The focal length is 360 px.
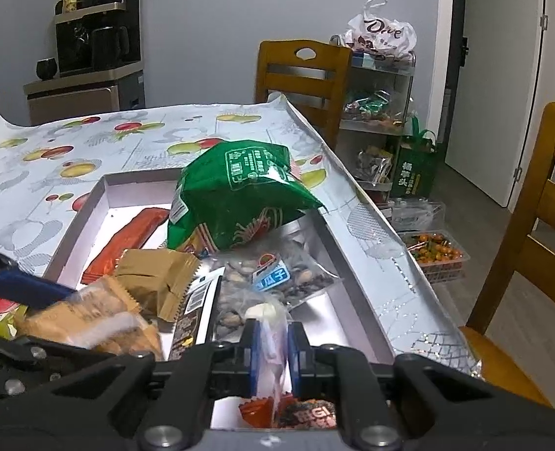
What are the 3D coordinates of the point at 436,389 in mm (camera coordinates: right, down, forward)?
(35, 35, 68)

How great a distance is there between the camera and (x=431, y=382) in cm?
7.3

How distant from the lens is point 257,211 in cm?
26.9

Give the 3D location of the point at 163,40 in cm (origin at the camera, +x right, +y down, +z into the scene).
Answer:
(-48.9, -81.1, 138.7)

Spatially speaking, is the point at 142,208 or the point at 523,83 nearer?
the point at 142,208

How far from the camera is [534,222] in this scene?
560mm

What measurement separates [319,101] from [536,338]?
4.360 ft

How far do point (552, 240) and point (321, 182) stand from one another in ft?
7.341

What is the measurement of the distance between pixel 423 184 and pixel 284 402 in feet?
5.342

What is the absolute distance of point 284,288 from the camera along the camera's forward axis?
21.4 centimetres

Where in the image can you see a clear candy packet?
[270, 317]

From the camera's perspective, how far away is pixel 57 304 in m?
0.165

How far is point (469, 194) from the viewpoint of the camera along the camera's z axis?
2355mm

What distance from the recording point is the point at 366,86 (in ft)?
4.655

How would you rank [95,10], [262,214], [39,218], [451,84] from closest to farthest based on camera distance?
[262,214]
[39,218]
[95,10]
[451,84]

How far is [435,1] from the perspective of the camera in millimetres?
1322

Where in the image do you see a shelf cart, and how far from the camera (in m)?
[380, 110], 1.405 m

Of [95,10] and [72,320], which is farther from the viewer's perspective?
[95,10]

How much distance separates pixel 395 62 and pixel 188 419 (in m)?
1.461
